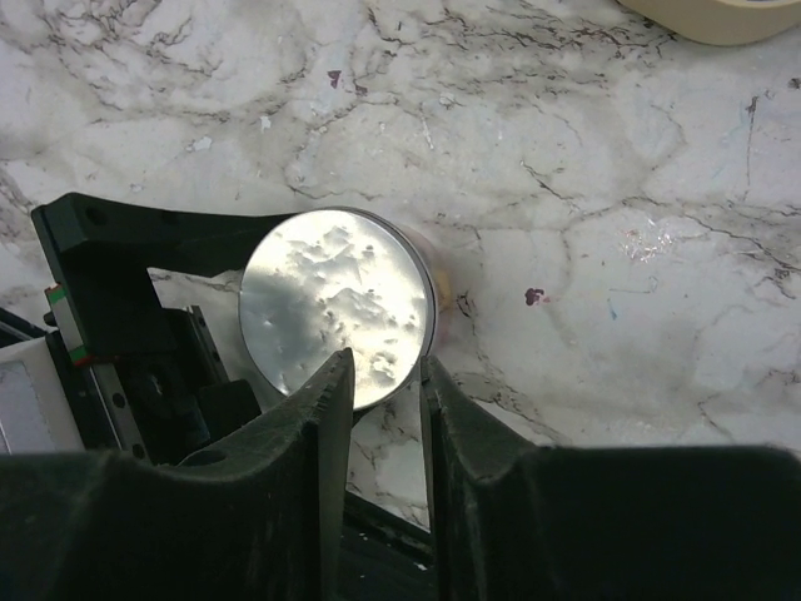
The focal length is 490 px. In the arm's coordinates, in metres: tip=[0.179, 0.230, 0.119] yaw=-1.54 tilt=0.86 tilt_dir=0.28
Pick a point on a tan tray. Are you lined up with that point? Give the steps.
Tan tray: at (707, 21)
Going straight down, the gripper lands at: (419, 349)
Gap right in the picture ≈ 0.107 m
Gap up in the picture ≈ 0.123 m
Picture right, in the arm's axes = (cos(yaw), sin(yaw)) = (cos(-1.54), sin(-1.54)) = (0.031, -1.000)
Picture up, in the arm's axes = (-sin(yaw), cos(yaw)) = (1.000, 0.031)
Move = gap right × picture right + gap up × picture up = 0.107 × (0.031, -1.000) + 0.123 × (1.000, 0.031) = (0.126, -0.103) m
Target = tip + move = (0.179, 0.230) + (0.126, -0.103) = (0.305, 0.127) m
Length of the move = √(0.126² + (-0.103)²) = 0.163 m
Lined up (within 0.02 m)? 0.163 ≥ 0.02, so no
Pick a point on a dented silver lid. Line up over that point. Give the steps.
Dented silver lid: at (334, 281)
Going straight down, the gripper lands at: (419, 349)
Gap right in the picture ≈ -0.033 m
Gap up in the picture ≈ 0.027 m
Picture right, in the arm's axes = (cos(yaw), sin(yaw)) = (cos(-1.54), sin(-1.54)) = (0.031, -1.000)
Picture up, in the arm's axes = (-sin(yaw), cos(yaw)) = (1.000, 0.031)
Move = gap right × picture right + gap up × picture up = -0.033 × (0.031, -1.000) + 0.027 × (1.000, 0.031) = (0.026, 0.034) m
Target = tip + move = (0.179, 0.230) + (0.026, 0.034) = (0.205, 0.264) m
Length of the move = √(0.026² + 0.034²) = 0.043 m
Lined up before moving (within 0.02 m)? 0.043 ≥ 0.02, so no
